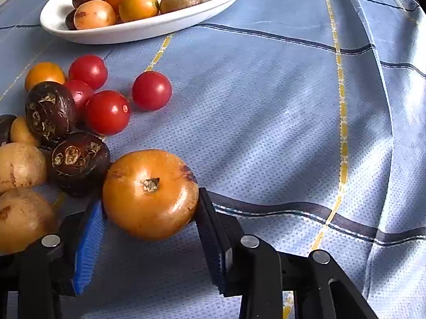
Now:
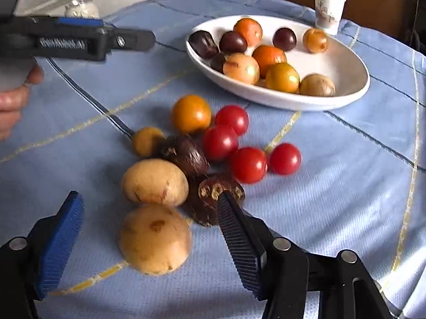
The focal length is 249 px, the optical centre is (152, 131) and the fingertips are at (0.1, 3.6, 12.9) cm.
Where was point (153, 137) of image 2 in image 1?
[10, 122]
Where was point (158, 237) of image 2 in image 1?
[8, 225]
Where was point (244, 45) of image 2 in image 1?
out of view
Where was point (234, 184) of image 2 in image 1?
[90, 140]
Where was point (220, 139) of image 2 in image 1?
[71, 97]
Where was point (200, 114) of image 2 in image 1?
[47, 80]
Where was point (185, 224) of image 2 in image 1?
[37, 203]
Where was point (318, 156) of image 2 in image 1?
[200, 74]
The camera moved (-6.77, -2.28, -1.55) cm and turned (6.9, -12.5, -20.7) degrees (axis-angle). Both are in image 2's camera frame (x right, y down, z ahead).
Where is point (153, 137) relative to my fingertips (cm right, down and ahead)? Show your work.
In image 1: (10, 122)
Lens distortion: too large to triangulate
Estimated depth ≈ 21.1 cm
Right of the camera = (x - centre x) * depth / focal length = (153 - 152) * 21.1 / 249 = 0.1 cm
Down from the camera = (y - centre y) * depth / focal length = (137 - 131) * 21.1 / 249 = 0.5 cm
Offset = (right, down, depth) - fingertips = (0.1, 0.5, 21.1) - (0.1, 3.6, 12.9) = (0.0, -3.1, 8.2) cm
Would the fingertips close on that exact spot? no
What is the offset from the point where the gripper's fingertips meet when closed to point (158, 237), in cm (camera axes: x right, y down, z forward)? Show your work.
In image 1: (8, 225)
Lens distortion: too large to triangulate
Estimated depth ≈ 12.9 cm
Right of the camera ≈ 0.4 cm
Down from the camera ≈ 5.9 cm
Offset = (right, down, depth) - fingertips = (0.4, 5.9, 12.9) - (0.1, 3.6, 12.9) = (0.3, 2.3, 0.0) cm
Would the fingertips close on that exact spot? no
